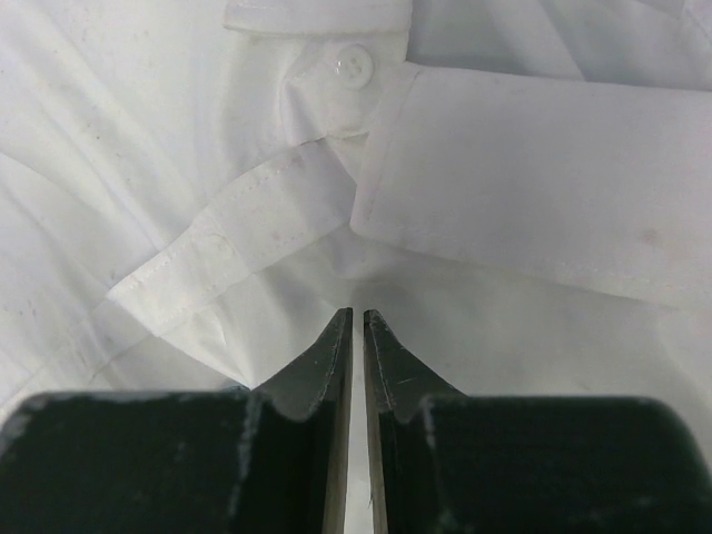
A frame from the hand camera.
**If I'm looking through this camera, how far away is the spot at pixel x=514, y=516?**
1.2 inches

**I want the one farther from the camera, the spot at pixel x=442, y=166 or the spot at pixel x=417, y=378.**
The spot at pixel x=442, y=166

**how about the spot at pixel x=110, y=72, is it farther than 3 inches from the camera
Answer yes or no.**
Yes

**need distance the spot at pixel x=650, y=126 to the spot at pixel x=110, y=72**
7.4 inches

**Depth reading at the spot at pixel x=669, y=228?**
3.8 inches

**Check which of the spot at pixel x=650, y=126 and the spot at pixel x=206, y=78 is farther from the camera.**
The spot at pixel x=206, y=78

